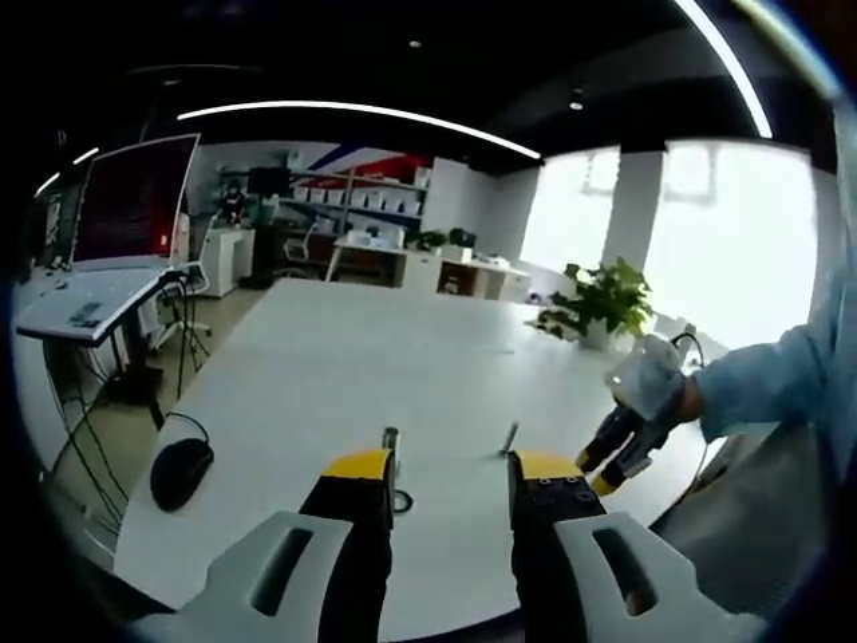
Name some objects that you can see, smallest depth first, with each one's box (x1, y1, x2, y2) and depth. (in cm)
- small metal cylinder: [382, 427, 400, 478], 28.5 cm
- green potted plant: [536, 257, 653, 351], 89.5 cm
- white cabinet: [201, 228, 254, 297], 253.6 cm
- large black monitor: [248, 167, 291, 197], 285.0 cm
- white cabinet: [400, 253, 442, 295], 308.8 cm
- green potted plant: [441, 228, 477, 263], 332.5 cm
- green potted plant: [414, 230, 447, 253], 355.2 cm
- white cabinet: [498, 273, 532, 303], 365.5 cm
- office chair: [280, 218, 319, 279], 398.0 cm

